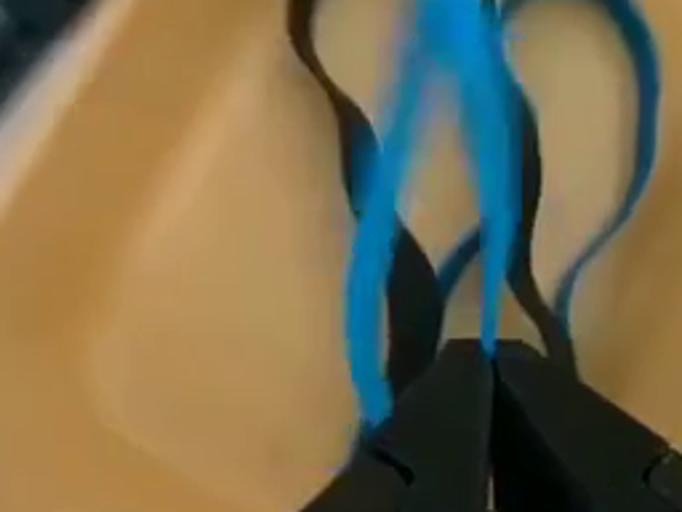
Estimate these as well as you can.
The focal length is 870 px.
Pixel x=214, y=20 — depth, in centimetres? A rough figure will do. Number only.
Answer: 20
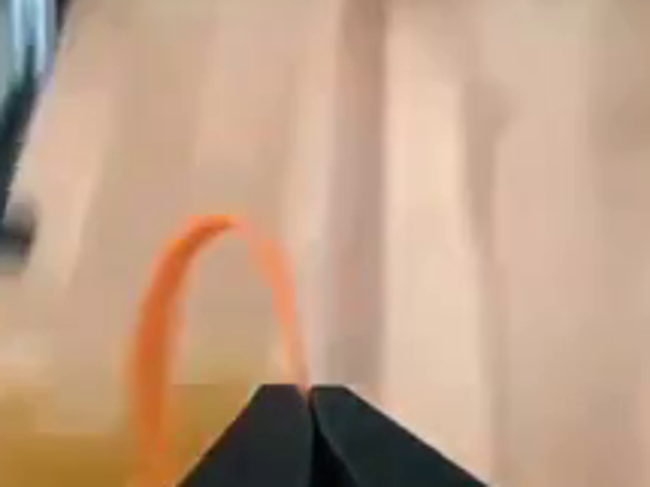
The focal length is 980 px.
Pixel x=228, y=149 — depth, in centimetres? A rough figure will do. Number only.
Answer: 47
